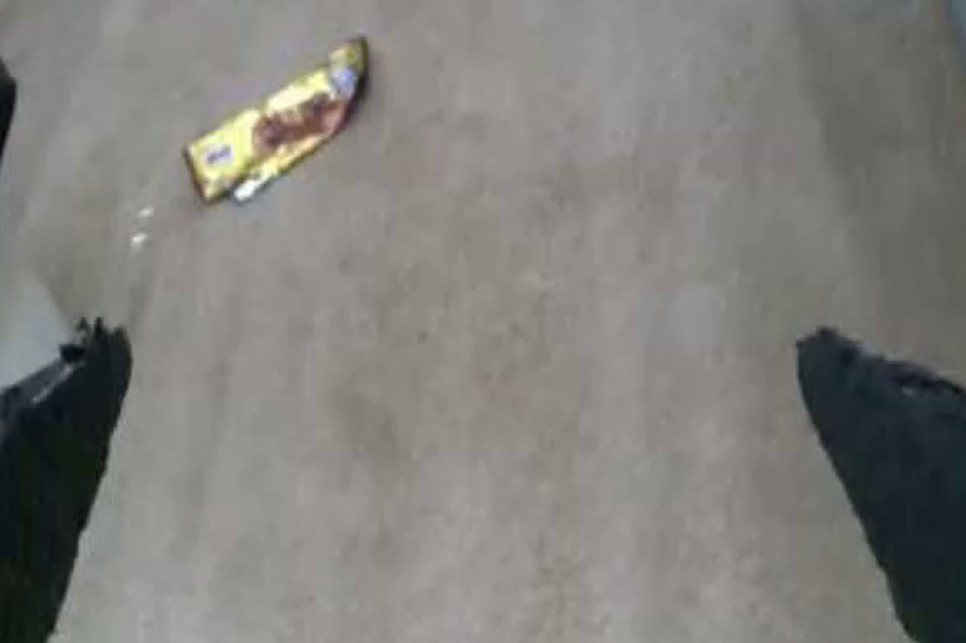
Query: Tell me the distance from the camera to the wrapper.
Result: Looks like 81.2cm.
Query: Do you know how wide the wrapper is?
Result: 6.6cm
